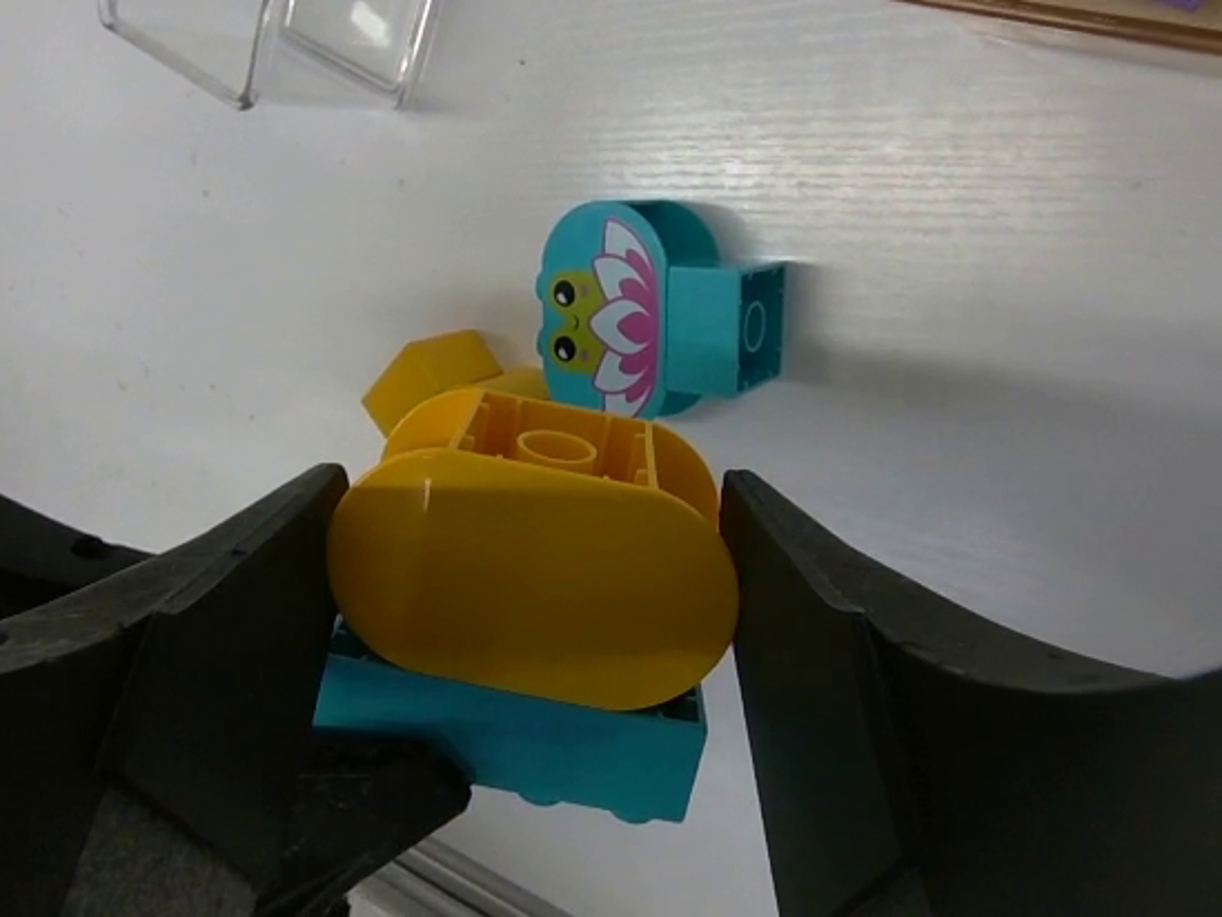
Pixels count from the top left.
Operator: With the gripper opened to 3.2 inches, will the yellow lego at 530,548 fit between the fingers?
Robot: Yes.
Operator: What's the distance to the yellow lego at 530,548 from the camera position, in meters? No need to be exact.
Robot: 0.12
